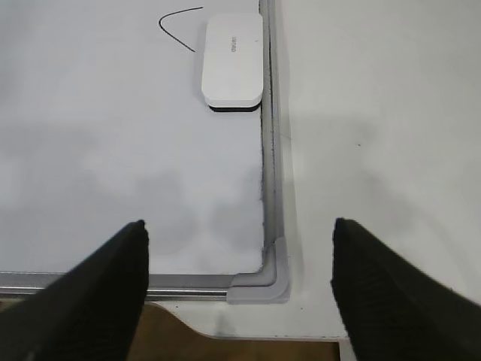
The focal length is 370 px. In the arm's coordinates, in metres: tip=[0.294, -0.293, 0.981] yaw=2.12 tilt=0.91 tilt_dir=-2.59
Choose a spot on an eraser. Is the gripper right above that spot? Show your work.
Eraser: at (234, 59)
Going straight down, the gripper lands at: (236, 313)
Gap right in the image: about -0.001 m
Gap up in the image: about 0.244 m
Image right, in the arm's axes = (cos(yaw), sin(yaw)) = (cos(2.12), sin(2.12)) = (-0.522, 0.853)
Image up, in the arm's axes = (-sin(yaw), cos(yaw)) = (-0.853, -0.522)
Move = gap right * image right + gap up * image up = -0.001 * (-0.522, 0.853) + 0.244 * (-0.853, -0.522) = (-0.208, -0.128) m
Goal = tip + move = (0.294, -0.293) + (-0.208, -0.128) = (0.086, -0.421) m
Length of the move = sqrt((-0.208)^2 + (-0.128)^2) = 0.244 m
Lined up (within 0.02 m)? 0.244 >= 0.02, so no
